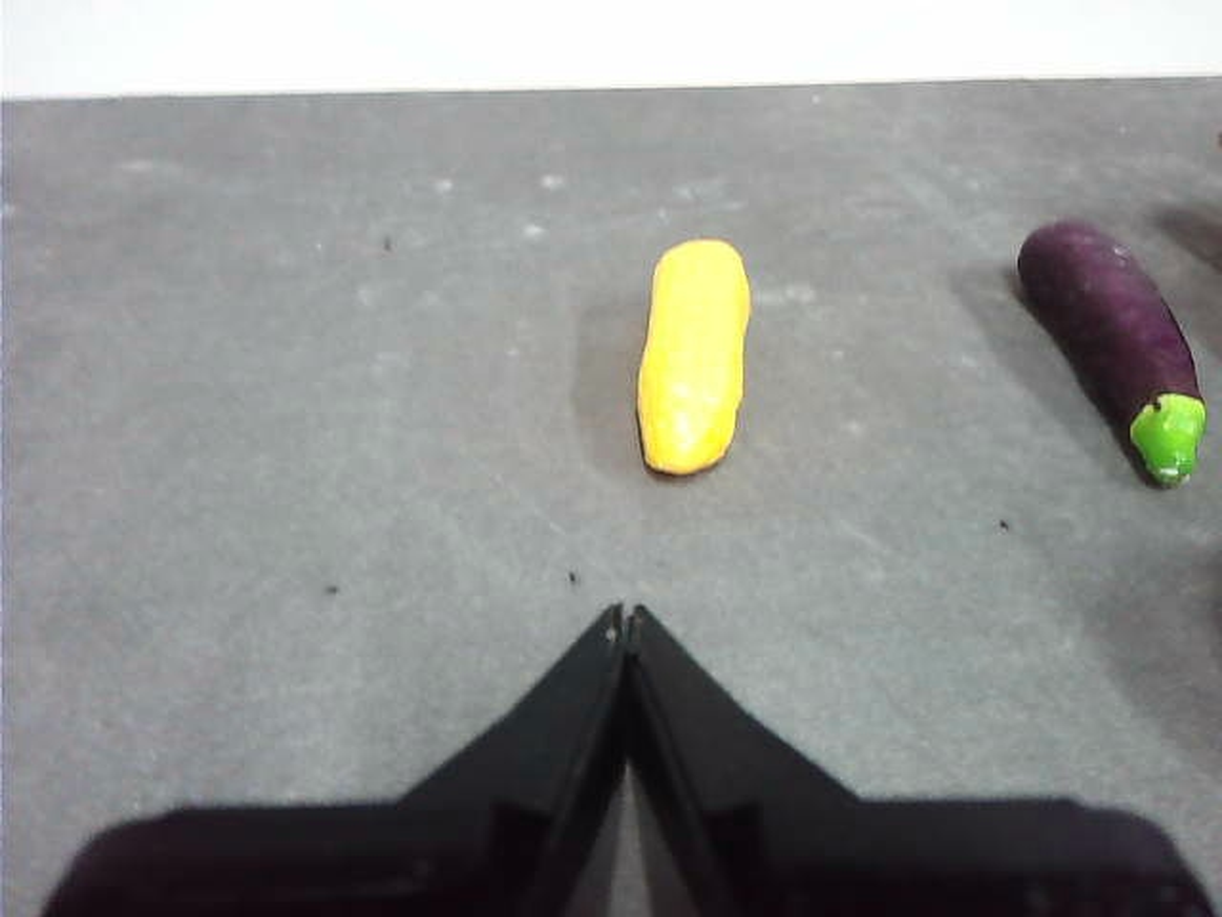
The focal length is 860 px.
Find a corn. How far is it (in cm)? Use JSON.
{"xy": [692, 352], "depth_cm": 31.0}
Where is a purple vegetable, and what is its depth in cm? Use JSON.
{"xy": [1112, 342], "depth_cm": 34.3}
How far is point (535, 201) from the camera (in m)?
0.490
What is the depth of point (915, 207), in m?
0.500
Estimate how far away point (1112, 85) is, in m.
0.711
